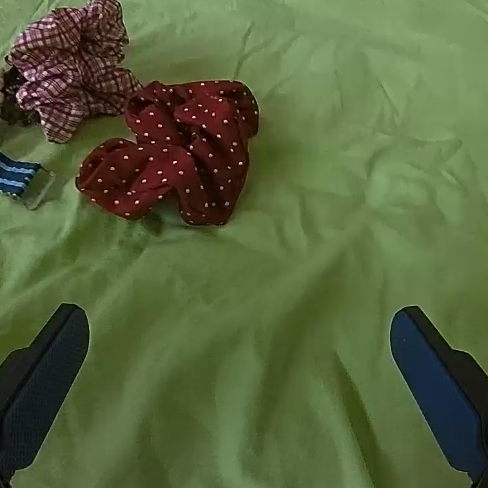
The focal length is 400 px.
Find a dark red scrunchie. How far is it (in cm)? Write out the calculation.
Position in the image: (195, 129)
Opposite edges: (104, 142), (248, 156)
Apparent size = sqrt((248 - 104)**2 + (156 - 142)**2) = 145 px
Real size ~ 7.0 cm
Distance from the camera = focal length * real size / apparent size = 400 * 7.0 / 145 = 19.3 cm
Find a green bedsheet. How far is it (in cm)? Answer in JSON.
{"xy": [241, 434], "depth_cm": 11.8}
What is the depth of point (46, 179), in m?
0.20
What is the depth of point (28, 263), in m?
0.16
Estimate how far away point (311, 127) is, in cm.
22.7
